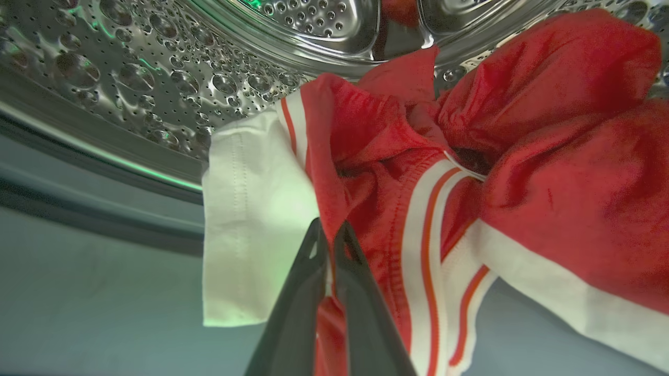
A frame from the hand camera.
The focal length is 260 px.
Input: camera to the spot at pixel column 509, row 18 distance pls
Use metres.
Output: about 0.235 m
